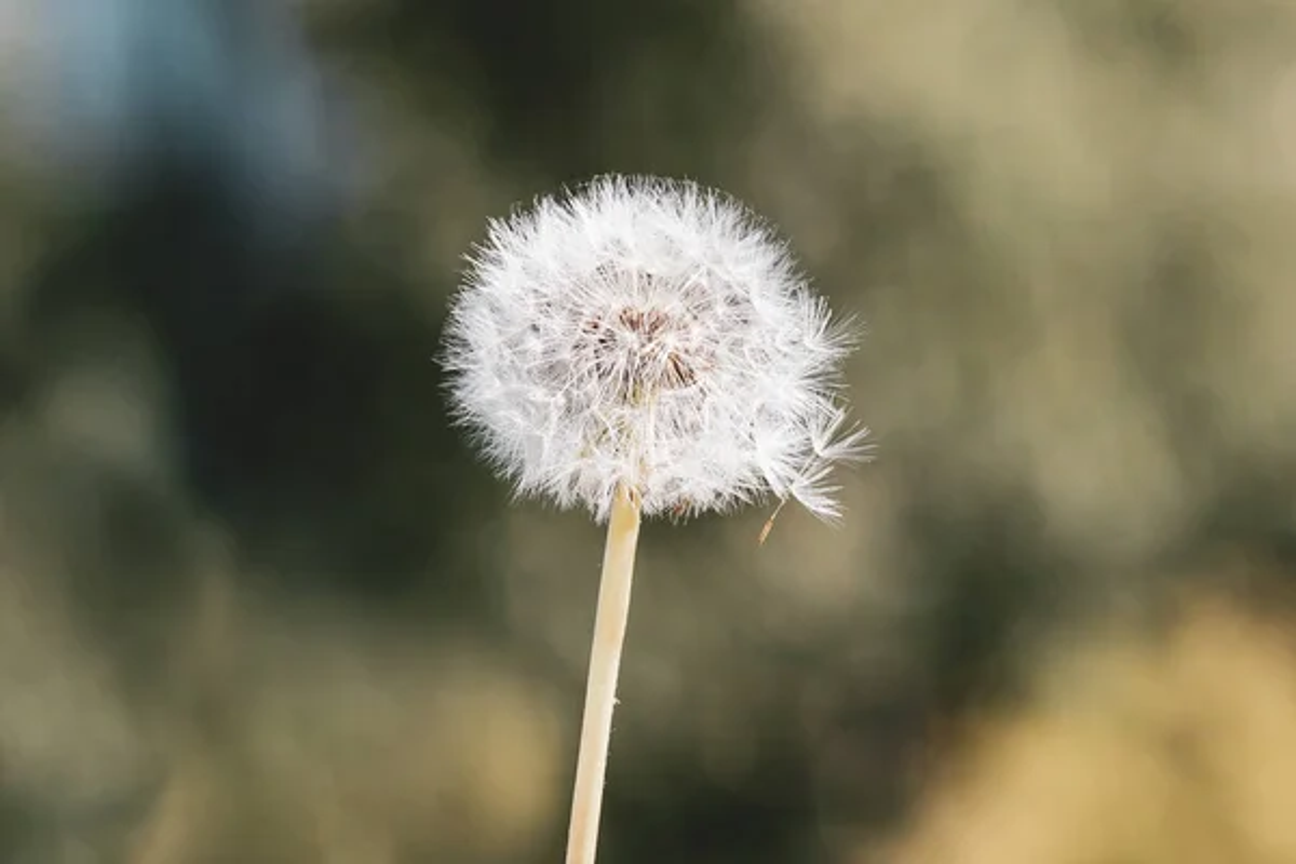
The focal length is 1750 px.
Query: Report the depth value at the white fluffy sphere near (649,355).
(1) 61.8 cm (2) 9.4 cm (3) 17.6 cm (4) 33.0 cm
Result: (3) 17.6 cm
Query: Report the depth value at point (513,143).
(1) 21.0 cm (2) 39.9 cm
Result: (1) 21.0 cm
Query: Report the depth value at the seed head center near (640,351).
(1) 17.5 cm (2) 11.0 cm
Result: (1) 17.5 cm
Query: Report the depth value at point (338,383).
(1) 20.9 cm (2) 33.2 cm (3) 52.9 cm (4) 84.1 cm
Result: (1) 20.9 cm
Query: Report the depth value at point (839,152).
(1) 21.0 cm (2) 39.9 cm (3) 144.1 cm (4) 75.8 cm
Result: (1) 21.0 cm
Query: Report the depth value at point (126,713).
(1) 88.7 cm (2) 42.7 cm (3) 184.2 cm (4) 20.6 cm
Result: (4) 20.6 cm
Query: For the log: distance between the white fluffy sphere near (649,355) and the seed head center near (640,351)?
Result: 0.1 cm
